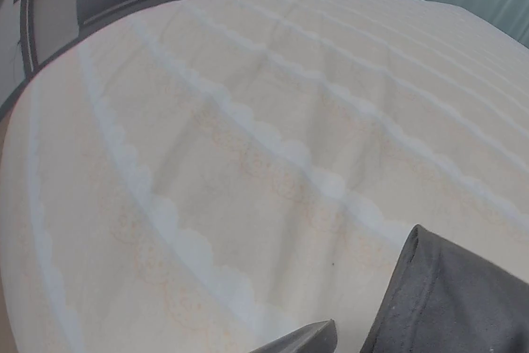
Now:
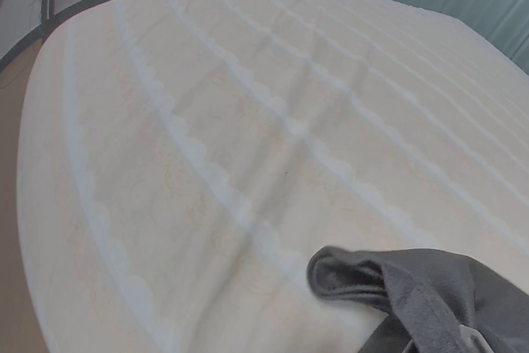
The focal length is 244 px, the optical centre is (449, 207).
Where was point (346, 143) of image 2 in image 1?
[398, 193]
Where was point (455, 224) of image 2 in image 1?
out of view
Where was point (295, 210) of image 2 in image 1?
[362, 317]
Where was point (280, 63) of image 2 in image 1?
[287, 89]
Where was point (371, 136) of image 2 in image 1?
[425, 175]
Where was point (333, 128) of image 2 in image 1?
[377, 174]
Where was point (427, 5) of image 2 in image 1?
out of view
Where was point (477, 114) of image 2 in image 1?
[519, 117]
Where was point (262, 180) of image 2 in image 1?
[303, 281]
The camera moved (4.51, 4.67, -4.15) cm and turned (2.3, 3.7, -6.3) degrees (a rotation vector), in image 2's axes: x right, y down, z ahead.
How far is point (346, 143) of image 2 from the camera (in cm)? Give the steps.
Match in image 1: (398, 193)
Lens distortion: too large to triangulate
Estimated depth ≈ 19.2 cm
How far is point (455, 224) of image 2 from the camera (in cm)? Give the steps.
Match in image 1: out of view, so can't triangulate
Estimated depth ≈ 21.1 cm
